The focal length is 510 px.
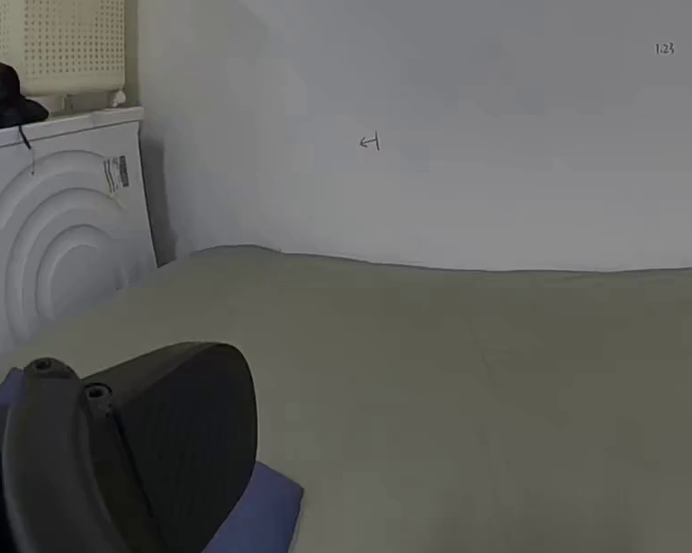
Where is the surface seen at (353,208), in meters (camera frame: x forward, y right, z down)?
(1.188, 0.016, -0.155)

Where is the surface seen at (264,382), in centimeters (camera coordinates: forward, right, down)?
(74.4, -12.2, 15.2)

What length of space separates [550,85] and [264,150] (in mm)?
694

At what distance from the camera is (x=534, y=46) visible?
89.0 cm

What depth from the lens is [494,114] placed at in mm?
978

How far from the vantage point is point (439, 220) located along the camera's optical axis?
3.654ft

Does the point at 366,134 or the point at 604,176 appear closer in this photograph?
the point at 604,176

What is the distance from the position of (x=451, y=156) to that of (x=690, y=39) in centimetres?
56.8

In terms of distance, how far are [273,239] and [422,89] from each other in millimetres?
540

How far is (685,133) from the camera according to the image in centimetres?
83.3

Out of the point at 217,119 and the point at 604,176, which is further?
the point at 217,119

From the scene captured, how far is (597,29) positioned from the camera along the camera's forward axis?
826 millimetres

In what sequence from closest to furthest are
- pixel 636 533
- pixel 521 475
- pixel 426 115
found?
pixel 636 533 → pixel 521 475 → pixel 426 115

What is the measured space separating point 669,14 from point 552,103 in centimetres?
31.1

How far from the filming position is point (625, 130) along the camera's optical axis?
88.1cm

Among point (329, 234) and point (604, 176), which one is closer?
point (604, 176)

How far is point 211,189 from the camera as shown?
1344mm

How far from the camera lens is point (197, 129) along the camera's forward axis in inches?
51.20

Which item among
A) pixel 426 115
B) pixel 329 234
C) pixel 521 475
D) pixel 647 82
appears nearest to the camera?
pixel 521 475

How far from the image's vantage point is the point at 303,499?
1.723 ft

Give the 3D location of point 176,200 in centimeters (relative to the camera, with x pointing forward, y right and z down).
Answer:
(141.3, -47.8, -18.1)

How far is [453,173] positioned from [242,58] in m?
0.584

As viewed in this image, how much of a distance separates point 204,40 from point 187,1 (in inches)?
4.80
